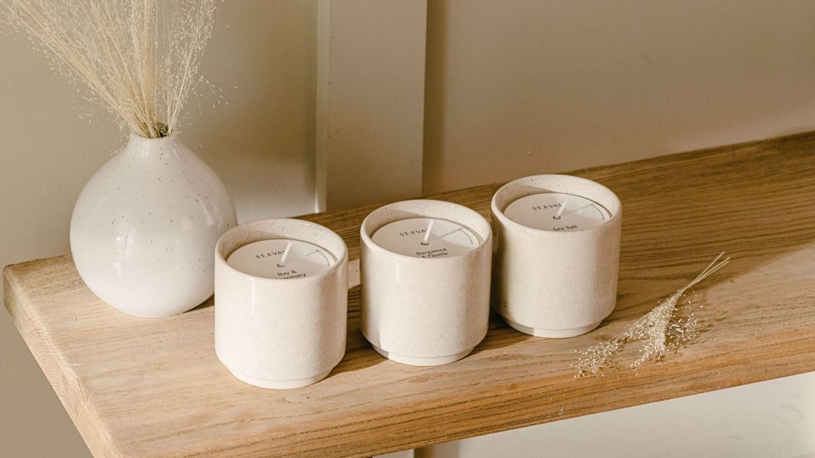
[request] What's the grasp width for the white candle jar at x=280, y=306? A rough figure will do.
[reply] 8 centimeters
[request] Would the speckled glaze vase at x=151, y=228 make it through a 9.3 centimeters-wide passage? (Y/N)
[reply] N
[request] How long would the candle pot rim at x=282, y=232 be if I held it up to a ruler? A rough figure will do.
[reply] 9 centimeters
